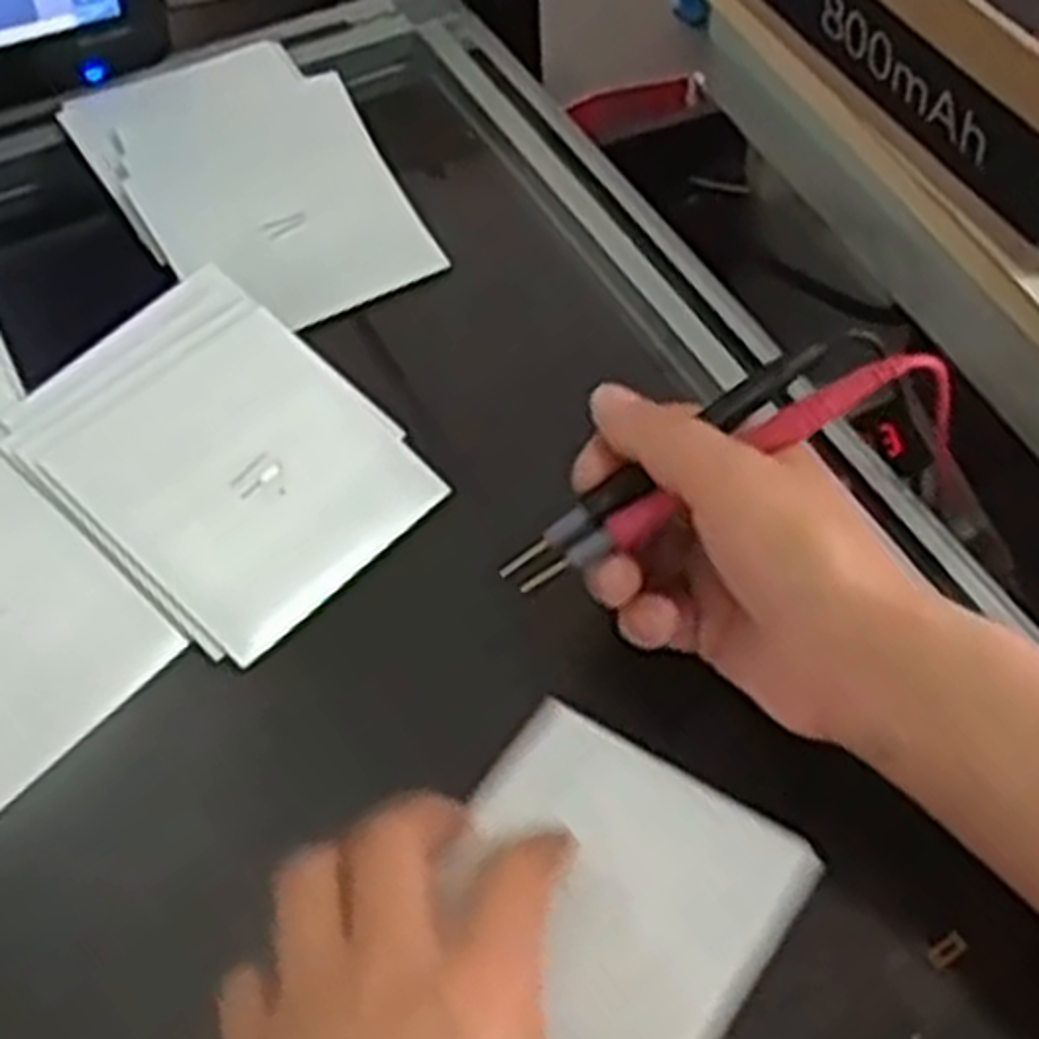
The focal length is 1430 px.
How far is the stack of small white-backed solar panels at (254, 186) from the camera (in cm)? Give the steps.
Opposite edges: (176, 66), (329, 321)
Physical span ≈ 11.5 cm
Apparent span = sqrt((329 - 176)^2 + (321 - 66)^2) = 297 px
Depth = focal length * physical span / apparent span = 1430 * 11.5 / 297 = 55.4 cm
